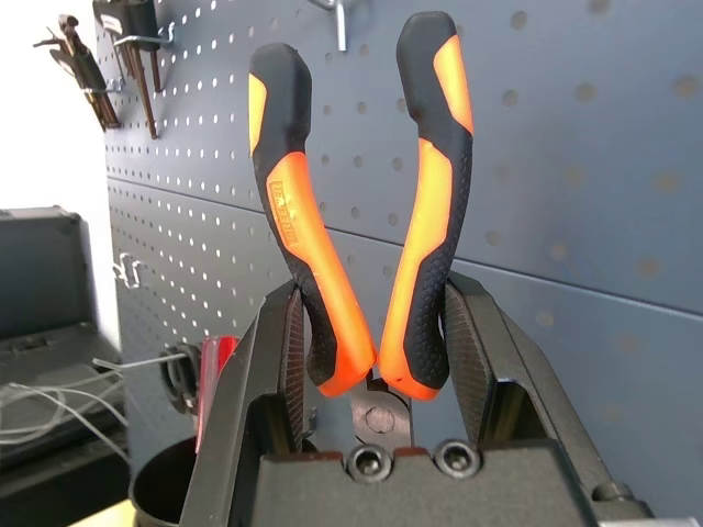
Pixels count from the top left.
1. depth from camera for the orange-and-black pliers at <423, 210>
approximately 9.9 cm
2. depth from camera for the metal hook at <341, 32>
approximately 21.0 cm
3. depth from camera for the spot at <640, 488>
approximately 13.8 cm
